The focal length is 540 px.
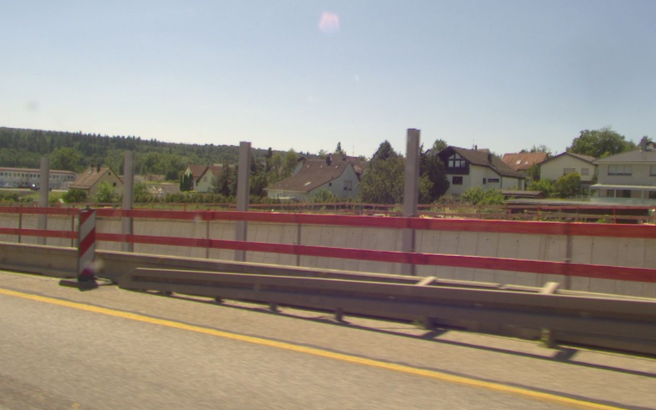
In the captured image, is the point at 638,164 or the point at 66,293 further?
the point at 638,164

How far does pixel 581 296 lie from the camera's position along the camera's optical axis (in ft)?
93.7

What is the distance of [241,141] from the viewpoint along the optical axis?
14359mm

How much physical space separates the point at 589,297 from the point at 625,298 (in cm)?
175

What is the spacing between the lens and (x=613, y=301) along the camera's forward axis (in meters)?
27.6

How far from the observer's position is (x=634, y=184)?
65.8m

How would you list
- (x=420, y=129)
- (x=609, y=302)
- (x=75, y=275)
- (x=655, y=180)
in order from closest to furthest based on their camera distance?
(x=75, y=275) < (x=420, y=129) < (x=609, y=302) < (x=655, y=180)

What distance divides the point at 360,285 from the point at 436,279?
5.76 m

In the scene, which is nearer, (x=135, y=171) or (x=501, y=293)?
(x=135, y=171)

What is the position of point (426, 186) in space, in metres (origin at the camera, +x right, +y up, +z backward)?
(13.72, 2.46, -73.05)

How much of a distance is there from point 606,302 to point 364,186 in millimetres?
44400

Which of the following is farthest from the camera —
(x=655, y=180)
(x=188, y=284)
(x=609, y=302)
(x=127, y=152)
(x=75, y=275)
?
(x=655, y=180)

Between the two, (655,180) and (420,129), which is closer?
(420,129)

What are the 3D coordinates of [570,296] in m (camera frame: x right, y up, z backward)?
(13.41, -4.83, -28.93)

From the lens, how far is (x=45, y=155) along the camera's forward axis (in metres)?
20.2

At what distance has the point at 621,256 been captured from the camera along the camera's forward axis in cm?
2778

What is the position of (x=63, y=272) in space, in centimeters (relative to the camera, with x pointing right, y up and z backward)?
(-462, -113, -978)

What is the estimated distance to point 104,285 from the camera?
869 centimetres

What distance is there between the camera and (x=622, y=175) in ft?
220

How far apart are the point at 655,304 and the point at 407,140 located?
873 inches

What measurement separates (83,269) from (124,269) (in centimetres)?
60

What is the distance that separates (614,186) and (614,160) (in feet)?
15.2

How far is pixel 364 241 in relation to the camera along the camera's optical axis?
37.8 m
